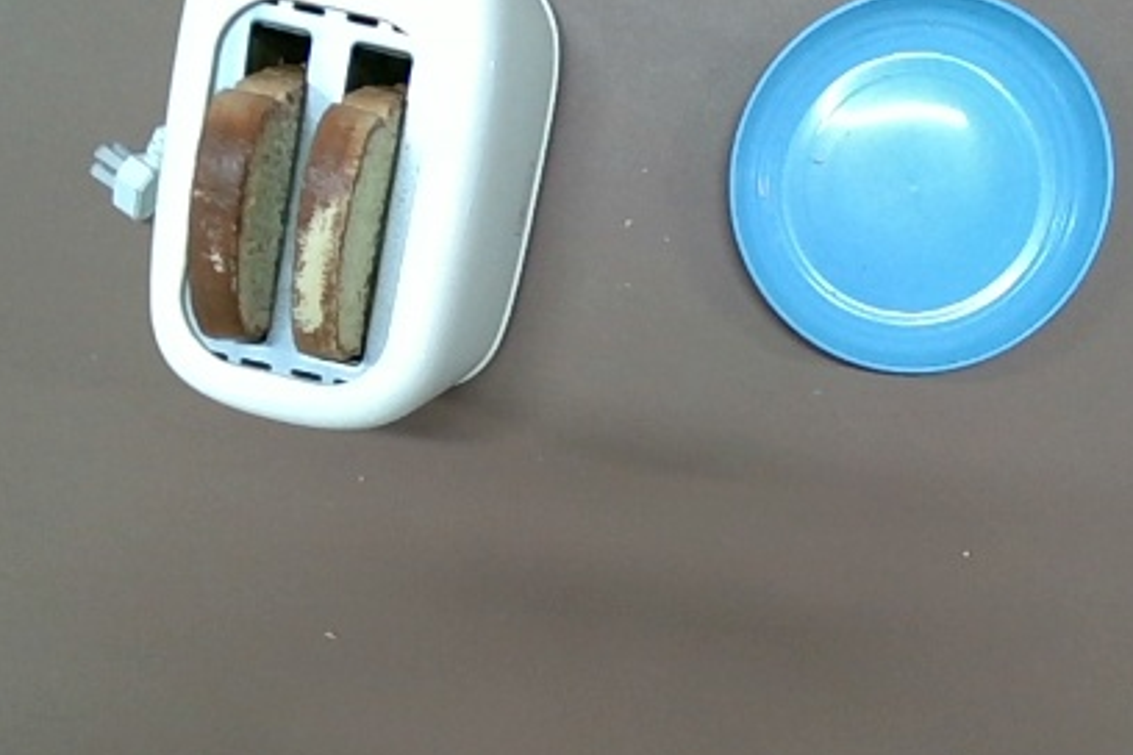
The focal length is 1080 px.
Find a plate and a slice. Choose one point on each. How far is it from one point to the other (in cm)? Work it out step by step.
Plate: pixel (923, 142), depth ≈ 57.0 cm
Slice: pixel (245, 145), depth ≈ 39.1 cm
Gap across the image ≈ 29.4 cm
Depth gap = 57.0 - 39.1 = 17.9 cm
Straight-line distance = √(gap across the image² + depth gap²) = √(29.4² + 17.9²) = 34.4 cm
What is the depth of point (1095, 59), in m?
0.566
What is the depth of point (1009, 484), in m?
0.612
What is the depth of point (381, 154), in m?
0.417
